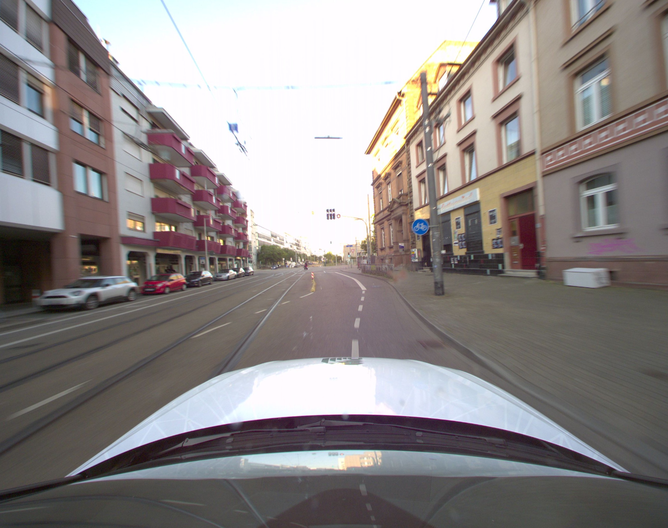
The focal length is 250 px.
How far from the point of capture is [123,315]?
9.75m

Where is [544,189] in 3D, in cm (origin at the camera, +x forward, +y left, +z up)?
(964, -796, 277)

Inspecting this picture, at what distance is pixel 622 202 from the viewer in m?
7.34

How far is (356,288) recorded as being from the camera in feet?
47.2

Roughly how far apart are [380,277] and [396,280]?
4345mm

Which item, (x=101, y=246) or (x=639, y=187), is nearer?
(x=639, y=187)

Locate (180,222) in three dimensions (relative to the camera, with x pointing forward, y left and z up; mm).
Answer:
(24609, 15553, 3853)

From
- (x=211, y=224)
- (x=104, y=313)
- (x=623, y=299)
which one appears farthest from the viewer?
(x=211, y=224)

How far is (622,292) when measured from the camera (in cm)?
682

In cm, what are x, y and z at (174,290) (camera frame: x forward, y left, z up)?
(1870, 1232, -206)

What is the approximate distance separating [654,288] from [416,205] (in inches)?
592

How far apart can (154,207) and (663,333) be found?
2648 centimetres

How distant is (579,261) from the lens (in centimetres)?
859

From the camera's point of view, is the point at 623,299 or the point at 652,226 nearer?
the point at 623,299

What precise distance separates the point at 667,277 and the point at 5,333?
19524 millimetres

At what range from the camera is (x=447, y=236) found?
649 inches

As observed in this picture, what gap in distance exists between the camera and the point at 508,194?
11.3m

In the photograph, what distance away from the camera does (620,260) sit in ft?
24.4

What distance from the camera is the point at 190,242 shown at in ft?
79.6

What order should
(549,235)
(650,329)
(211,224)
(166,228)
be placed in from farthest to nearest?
(211,224), (166,228), (549,235), (650,329)

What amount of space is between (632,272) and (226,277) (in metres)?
32.9

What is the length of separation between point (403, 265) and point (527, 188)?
498 inches

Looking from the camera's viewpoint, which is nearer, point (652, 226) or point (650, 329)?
point (650, 329)
